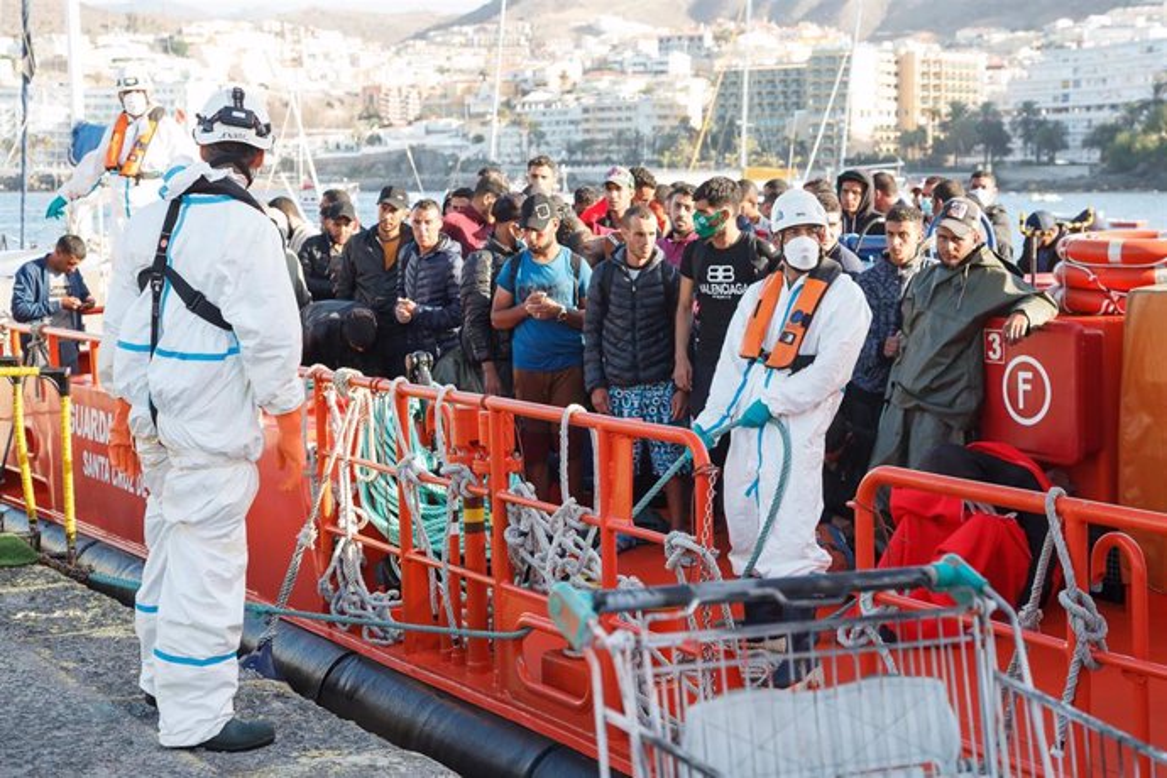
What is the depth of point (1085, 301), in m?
6.199
